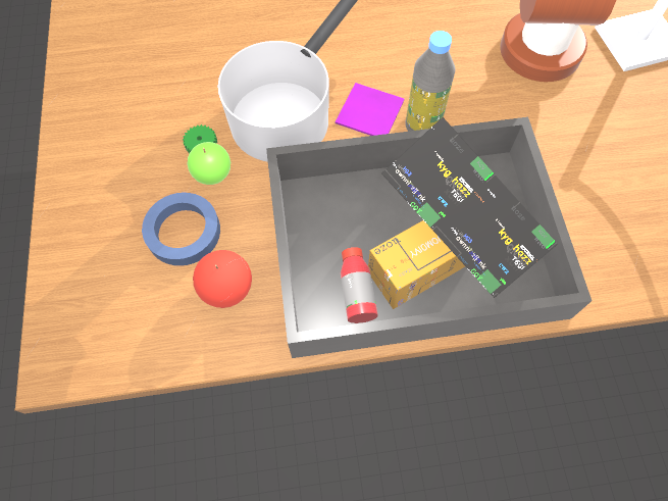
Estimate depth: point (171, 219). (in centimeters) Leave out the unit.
89.5
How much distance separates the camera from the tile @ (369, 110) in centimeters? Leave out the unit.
97.4
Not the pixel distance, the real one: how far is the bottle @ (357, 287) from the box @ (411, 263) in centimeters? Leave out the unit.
8.2
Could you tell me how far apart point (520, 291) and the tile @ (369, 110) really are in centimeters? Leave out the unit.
38.7
